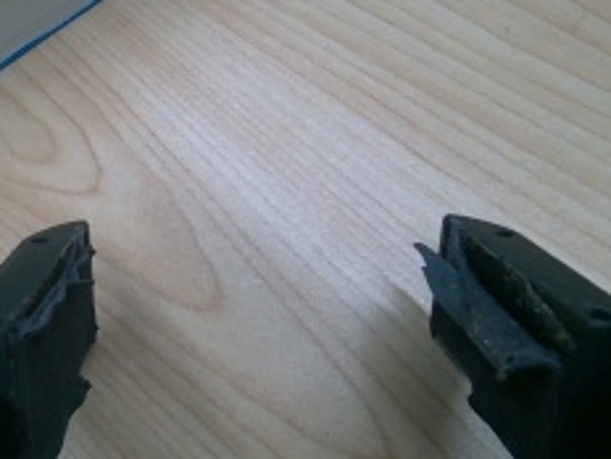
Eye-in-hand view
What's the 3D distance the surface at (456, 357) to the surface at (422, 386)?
0.014 metres
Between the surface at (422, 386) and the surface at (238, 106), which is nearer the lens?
the surface at (422, 386)
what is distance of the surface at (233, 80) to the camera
0.135 metres
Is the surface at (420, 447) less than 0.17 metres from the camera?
yes
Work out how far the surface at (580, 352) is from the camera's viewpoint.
0.066 metres
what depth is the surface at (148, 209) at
0.116 metres
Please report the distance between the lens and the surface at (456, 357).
0.094 metres
